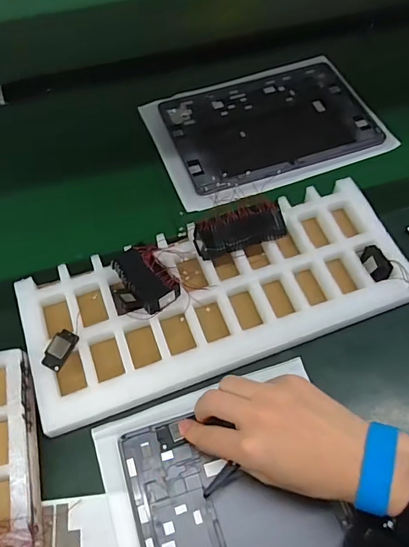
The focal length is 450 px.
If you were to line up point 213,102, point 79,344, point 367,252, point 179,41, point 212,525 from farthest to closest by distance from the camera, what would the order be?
point 179,41
point 213,102
point 367,252
point 79,344
point 212,525

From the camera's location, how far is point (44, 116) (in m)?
0.739

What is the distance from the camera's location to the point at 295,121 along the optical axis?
59.6 centimetres

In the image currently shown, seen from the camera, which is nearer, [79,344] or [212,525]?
[212,525]

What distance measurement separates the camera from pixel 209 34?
765 millimetres

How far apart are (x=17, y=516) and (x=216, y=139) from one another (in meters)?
0.462

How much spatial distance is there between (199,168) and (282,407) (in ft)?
1.066

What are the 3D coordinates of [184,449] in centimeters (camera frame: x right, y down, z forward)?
(-1.8, 15.1, 38.2)

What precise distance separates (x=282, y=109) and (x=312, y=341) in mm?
339

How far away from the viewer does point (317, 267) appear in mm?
455

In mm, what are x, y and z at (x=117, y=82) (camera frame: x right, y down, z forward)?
(-146, -320, 755)

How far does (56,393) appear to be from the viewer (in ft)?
1.260

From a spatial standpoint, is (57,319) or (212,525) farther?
(57,319)

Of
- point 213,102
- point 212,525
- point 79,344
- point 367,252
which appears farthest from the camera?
point 213,102

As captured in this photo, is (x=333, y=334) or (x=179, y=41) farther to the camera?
(x=179, y=41)

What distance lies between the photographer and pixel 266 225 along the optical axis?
451mm

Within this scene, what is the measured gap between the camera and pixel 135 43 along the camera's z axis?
734 mm

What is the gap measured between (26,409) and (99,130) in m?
0.532

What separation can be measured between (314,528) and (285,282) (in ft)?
0.707

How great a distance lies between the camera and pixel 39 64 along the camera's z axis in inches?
28.09

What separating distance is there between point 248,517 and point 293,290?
0.678 feet

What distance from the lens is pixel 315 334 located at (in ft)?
1.376

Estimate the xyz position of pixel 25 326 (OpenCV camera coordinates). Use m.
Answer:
(-0.169, 0.050, 0.415)
